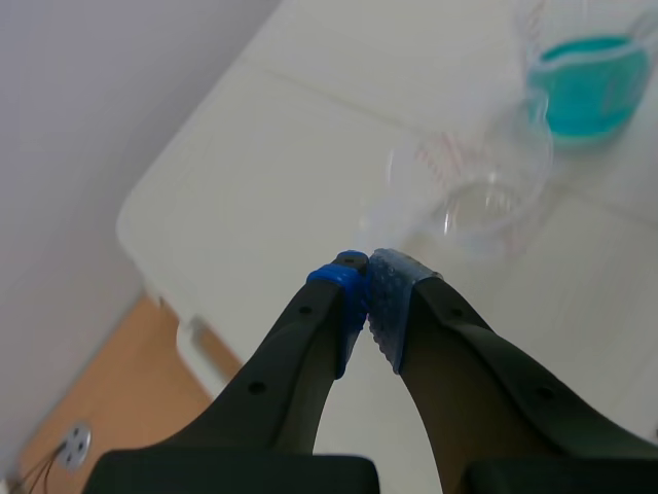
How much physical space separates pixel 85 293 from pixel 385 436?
64.0cm

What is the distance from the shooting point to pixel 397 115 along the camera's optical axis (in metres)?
0.385

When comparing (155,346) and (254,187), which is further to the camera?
(155,346)

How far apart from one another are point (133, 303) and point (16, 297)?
0.192 m

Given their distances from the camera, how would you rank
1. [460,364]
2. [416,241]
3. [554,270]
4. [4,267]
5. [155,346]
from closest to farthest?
1. [460,364]
2. [554,270]
3. [416,241]
4. [4,267]
5. [155,346]

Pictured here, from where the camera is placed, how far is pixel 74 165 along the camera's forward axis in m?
0.597

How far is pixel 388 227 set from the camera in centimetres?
34.5

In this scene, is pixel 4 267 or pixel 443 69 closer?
pixel 443 69

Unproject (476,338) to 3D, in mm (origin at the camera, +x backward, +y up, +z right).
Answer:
(-81, -17, 29)

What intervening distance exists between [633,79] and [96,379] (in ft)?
2.889

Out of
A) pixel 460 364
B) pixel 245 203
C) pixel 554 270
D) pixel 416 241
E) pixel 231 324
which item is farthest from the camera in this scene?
pixel 245 203

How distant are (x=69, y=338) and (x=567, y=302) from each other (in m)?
0.793

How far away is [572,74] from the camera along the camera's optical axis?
265 millimetres

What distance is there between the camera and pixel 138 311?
2.526 feet

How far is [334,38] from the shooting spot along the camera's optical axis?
0.464 m

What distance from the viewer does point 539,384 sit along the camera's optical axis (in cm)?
6.9

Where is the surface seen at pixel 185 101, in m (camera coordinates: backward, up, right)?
(-0.668, 0.255, -0.244)

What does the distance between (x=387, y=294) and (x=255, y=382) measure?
56 millimetres

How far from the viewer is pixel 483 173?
12.75 inches

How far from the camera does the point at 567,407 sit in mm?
64

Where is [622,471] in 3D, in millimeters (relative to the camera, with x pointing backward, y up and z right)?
(-46, -25, 33)

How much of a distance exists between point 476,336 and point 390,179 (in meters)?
0.294

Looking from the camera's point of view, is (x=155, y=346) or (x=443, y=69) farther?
(x=155, y=346)
